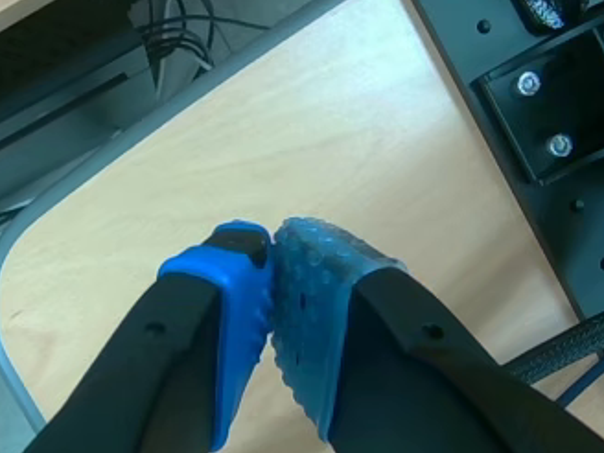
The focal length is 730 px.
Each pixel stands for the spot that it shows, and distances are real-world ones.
- distance the spot at pixel (374, 185) to the spot at pixel (476, 376): 25 cm
- distance from camera to the spot at pixel (476, 376): 8 cm
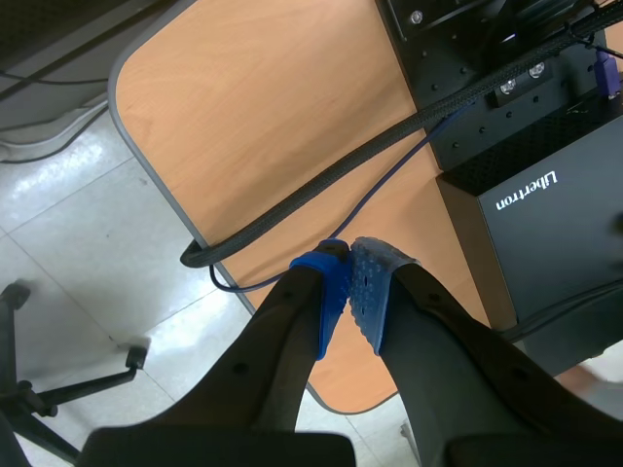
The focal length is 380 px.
- distance the spot at pixel (113, 416) to the spot at pixel (230, 85): 129 cm
- distance from camera to the spot at pixel (146, 296): 111 cm
